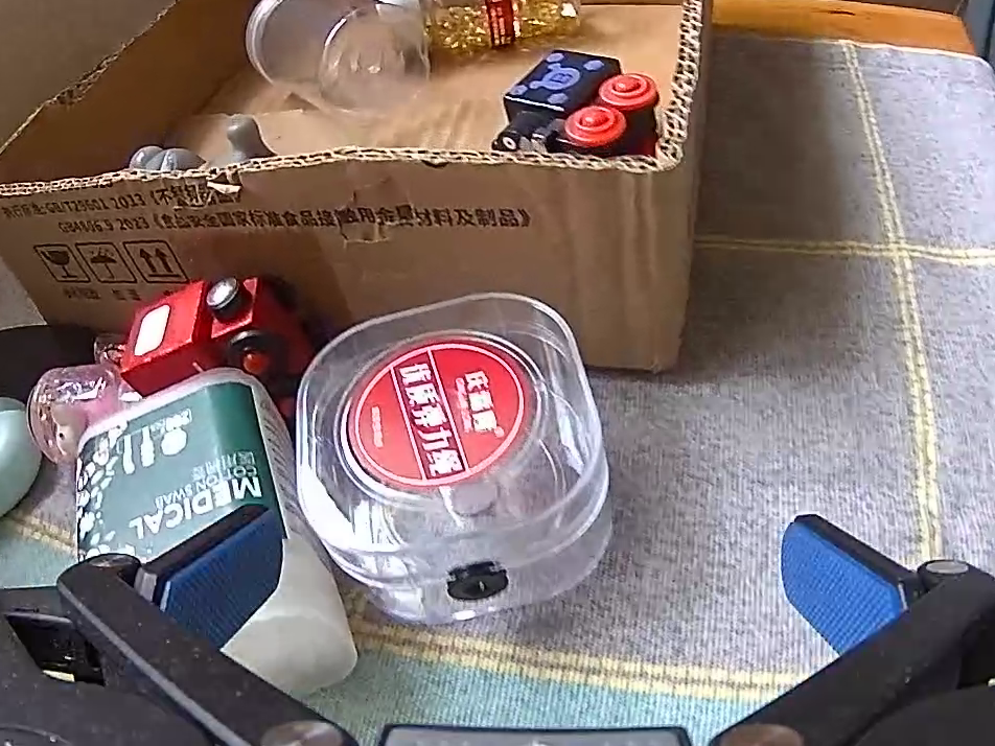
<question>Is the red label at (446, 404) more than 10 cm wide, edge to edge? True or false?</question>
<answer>False</answer>
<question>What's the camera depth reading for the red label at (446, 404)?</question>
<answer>About 18 cm</answer>
